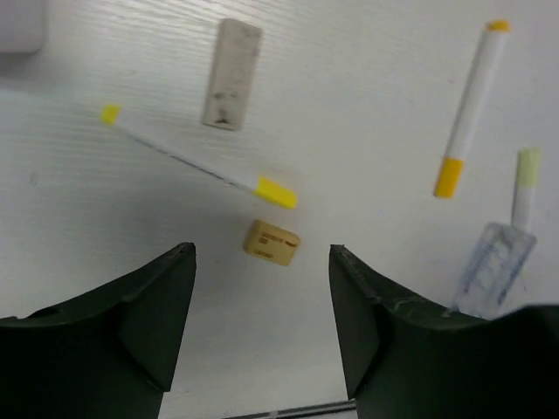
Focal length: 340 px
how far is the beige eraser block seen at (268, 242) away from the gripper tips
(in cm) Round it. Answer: About 8 centimeters.
